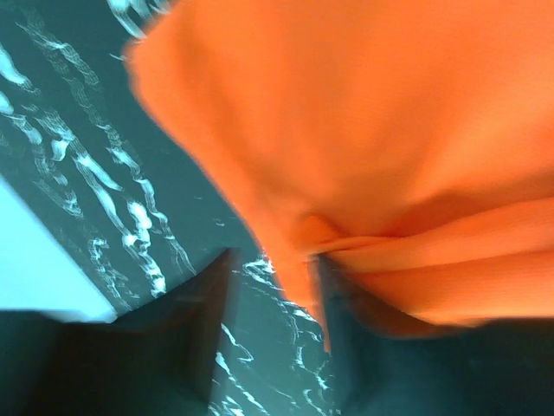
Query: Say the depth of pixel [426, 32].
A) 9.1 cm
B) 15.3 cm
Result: A)
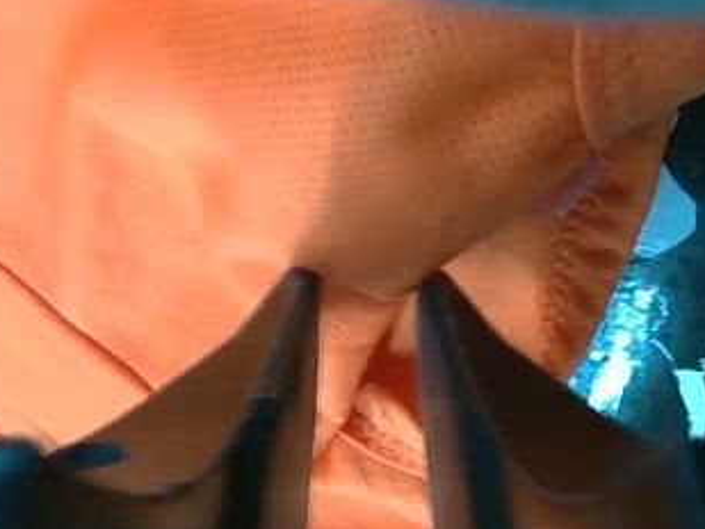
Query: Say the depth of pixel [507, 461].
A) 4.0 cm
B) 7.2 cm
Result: B)
